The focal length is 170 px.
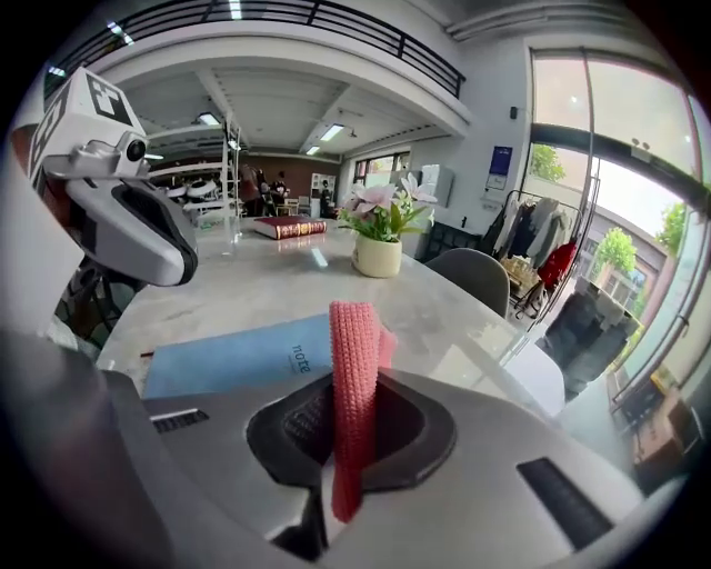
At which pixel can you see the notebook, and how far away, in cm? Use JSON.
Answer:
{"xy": [239, 353], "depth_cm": 14.1}

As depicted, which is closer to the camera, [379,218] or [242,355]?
[242,355]

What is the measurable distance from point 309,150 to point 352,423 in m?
6.817

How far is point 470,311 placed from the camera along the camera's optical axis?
0.973ft

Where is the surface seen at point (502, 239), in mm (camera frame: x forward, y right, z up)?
(1783, 1921, 580)

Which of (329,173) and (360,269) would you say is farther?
(329,173)

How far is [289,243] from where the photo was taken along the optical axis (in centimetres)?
47.8

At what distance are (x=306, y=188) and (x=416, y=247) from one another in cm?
477.2

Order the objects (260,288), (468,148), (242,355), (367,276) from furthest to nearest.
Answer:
(468,148), (367,276), (260,288), (242,355)

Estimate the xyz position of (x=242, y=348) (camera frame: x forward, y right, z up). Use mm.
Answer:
(148, -121, -68)

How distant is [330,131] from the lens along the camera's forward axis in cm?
312.7

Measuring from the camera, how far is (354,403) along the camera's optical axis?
2.72 inches

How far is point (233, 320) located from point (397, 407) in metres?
0.217

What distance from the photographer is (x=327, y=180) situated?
554.5cm

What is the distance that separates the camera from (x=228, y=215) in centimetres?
158.6

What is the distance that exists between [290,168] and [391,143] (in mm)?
3688

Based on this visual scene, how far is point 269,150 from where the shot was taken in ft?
15.111

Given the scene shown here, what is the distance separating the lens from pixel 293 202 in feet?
18.321
